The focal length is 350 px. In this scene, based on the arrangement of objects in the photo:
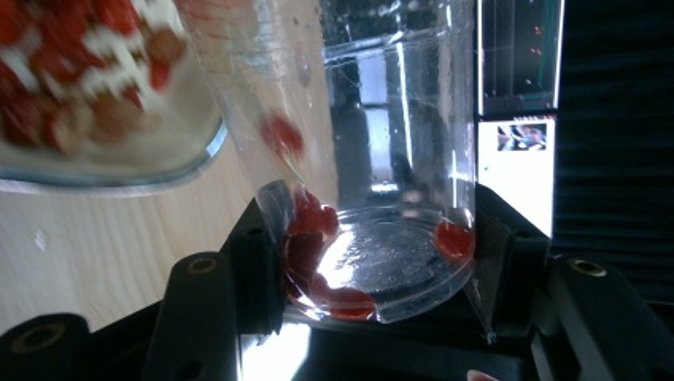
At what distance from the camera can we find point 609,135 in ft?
7.51

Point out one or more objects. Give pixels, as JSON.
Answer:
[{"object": "cup", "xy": [398, 159]}]

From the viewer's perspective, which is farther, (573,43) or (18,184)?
(573,43)

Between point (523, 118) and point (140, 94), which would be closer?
point (140, 94)

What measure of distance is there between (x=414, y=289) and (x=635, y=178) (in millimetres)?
3012

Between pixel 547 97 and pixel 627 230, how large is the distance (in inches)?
47.43

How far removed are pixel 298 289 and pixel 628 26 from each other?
9.404ft

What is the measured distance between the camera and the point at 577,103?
2.27 m

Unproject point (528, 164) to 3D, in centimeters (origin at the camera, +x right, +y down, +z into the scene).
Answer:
(123.3, -16.6, 220.9)

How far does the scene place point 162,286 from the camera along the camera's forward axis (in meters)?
0.26

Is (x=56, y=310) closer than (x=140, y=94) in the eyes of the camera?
No

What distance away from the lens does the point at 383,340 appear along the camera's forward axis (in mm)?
1342

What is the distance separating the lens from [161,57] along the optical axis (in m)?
0.13

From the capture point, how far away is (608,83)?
2.22 metres

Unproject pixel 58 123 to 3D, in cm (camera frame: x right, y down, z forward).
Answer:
(-7.4, -1.8, 9.1)

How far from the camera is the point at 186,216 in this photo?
28.3 centimetres

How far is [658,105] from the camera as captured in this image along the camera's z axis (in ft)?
7.17

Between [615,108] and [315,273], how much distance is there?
2.89 metres
